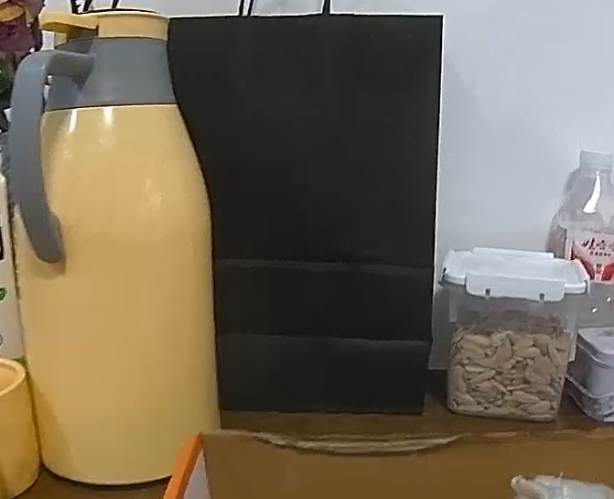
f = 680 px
**Question:** If you measured straight from point (584, 88) to the cardboard box @ (224, 479) with a ruler, what would you get (millimeters)? Roughly is fine.
**Answer:** about 494 mm

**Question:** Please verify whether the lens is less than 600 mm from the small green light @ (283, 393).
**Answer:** no small green light in this image

